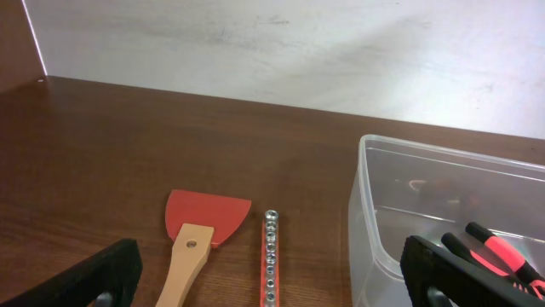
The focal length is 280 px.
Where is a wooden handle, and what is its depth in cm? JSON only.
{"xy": [192, 243], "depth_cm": 27.5}
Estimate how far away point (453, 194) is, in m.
0.344
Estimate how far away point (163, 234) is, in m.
0.297
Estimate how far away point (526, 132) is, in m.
0.615
